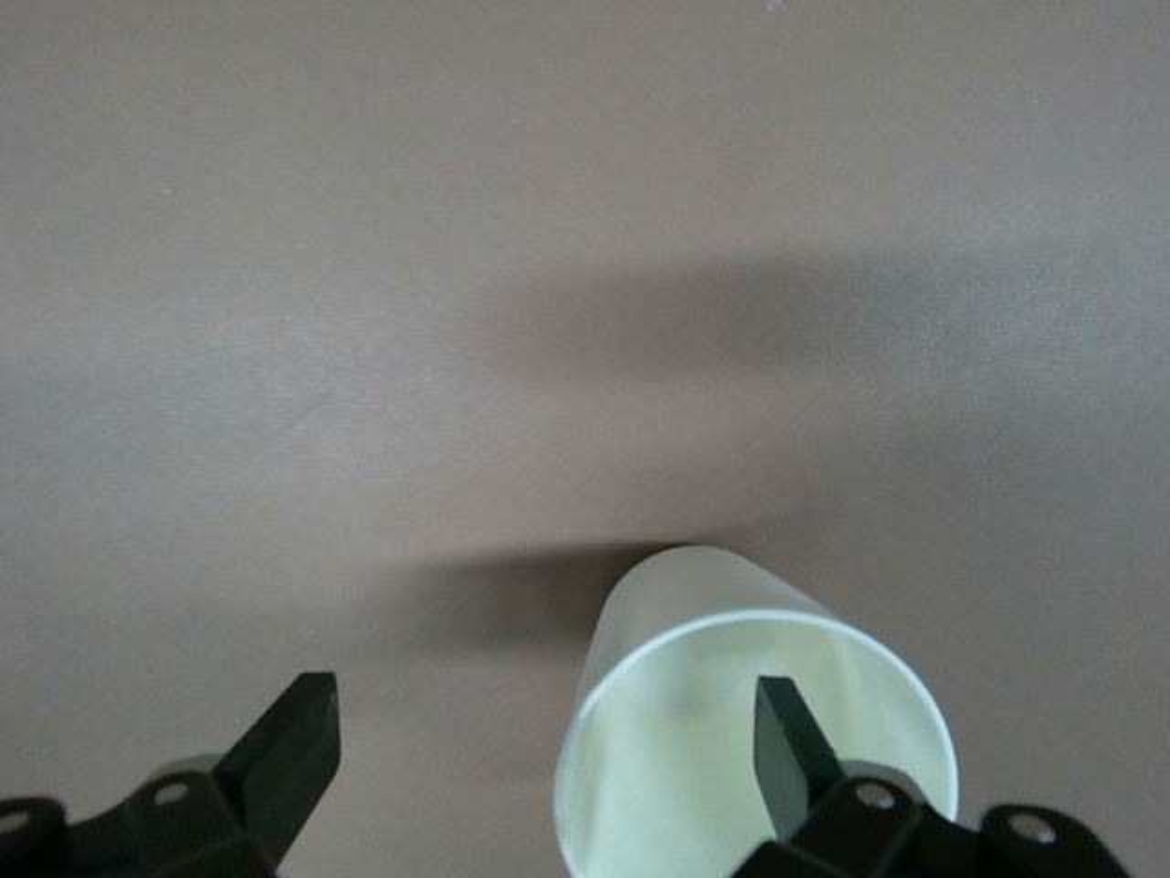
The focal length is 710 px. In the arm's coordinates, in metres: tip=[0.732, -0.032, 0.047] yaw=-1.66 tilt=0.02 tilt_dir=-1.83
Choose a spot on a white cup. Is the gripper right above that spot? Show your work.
White cup: at (655, 800)
Where the gripper would land: (553, 637)
Offset right in the picture ≈ 0.027 m
Offset up in the picture ≈ -0.028 m
Picture right, in the arm's axes = (cos(yaw), sin(yaw)) = (cos(-1.66), sin(-1.66)) = (-0.089, -0.996)
Picture up, in the arm's axes = (-sin(yaw), cos(yaw)) = (0.996, -0.089)
Move = offset right × picture right + offset up × picture up = 0.027 × (-0.089, -0.996) + (-0.028) × (0.996, -0.089) = (-0.030, -0.024) m
New position = tip + move = (0.732, -0.032) + (-0.030, -0.024) = (0.702, -0.056) m
Distance to move = √((-0.030)² + (-0.024)²) = 0.038 m
Lined up (within 0.02 m)? 0.038 ≥ 0.02, so no
